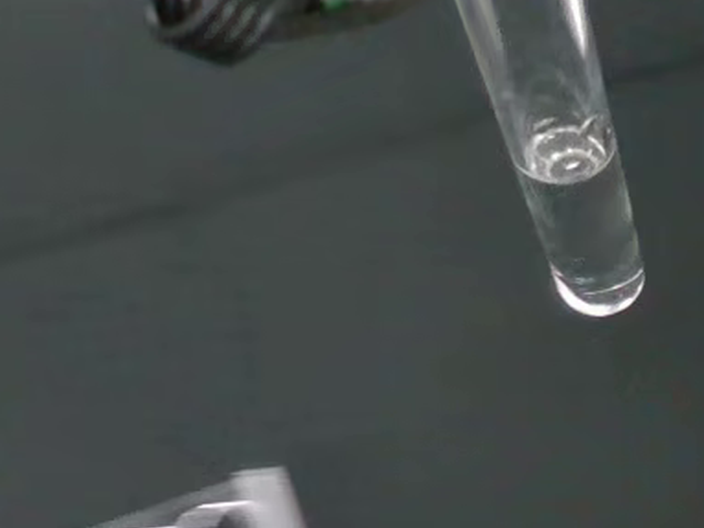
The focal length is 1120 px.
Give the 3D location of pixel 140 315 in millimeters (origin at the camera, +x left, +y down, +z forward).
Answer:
(93, 23, 488)

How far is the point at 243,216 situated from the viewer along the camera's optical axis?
529 millimetres

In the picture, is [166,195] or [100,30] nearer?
[166,195]

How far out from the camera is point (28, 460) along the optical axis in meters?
0.44

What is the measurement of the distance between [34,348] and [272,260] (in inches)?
4.46

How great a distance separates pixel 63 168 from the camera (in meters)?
0.55

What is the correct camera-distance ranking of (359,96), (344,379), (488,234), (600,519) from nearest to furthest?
(600,519) → (344,379) → (488,234) → (359,96)

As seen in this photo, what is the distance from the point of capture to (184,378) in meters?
0.47

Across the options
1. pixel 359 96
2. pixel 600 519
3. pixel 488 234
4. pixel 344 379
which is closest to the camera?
pixel 600 519

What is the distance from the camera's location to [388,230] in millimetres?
523

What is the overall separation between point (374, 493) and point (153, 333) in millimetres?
121

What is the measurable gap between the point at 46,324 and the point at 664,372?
26.1 centimetres

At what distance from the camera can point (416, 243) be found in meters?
0.52

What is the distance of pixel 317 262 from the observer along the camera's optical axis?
0.51 metres

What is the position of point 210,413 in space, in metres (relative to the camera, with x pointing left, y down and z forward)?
(0.057, 0.061, 0.454)

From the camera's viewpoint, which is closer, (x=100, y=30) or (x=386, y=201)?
(x=386, y=201)

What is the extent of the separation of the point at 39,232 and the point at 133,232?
45 millimetres

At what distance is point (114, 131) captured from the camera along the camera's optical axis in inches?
22.41

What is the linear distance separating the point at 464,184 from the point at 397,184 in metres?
0.03

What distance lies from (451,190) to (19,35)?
10.46 inches

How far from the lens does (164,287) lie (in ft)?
1.64

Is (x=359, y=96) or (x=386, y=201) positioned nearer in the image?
(x=386, y=201)

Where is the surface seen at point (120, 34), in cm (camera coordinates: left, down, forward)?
(13.0, -13.0, 62.4)
